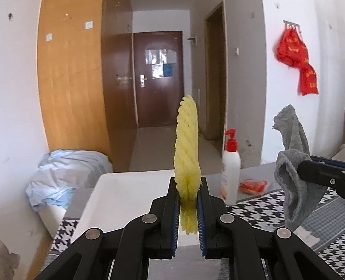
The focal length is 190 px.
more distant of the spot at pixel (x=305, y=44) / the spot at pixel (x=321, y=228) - the spot at pixel (x=305, y=44)
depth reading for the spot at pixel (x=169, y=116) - 3943 mm
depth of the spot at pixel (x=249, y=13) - 1284 mm
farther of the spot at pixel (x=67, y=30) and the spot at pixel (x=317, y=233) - the spot at pixel (x=67, y=30)
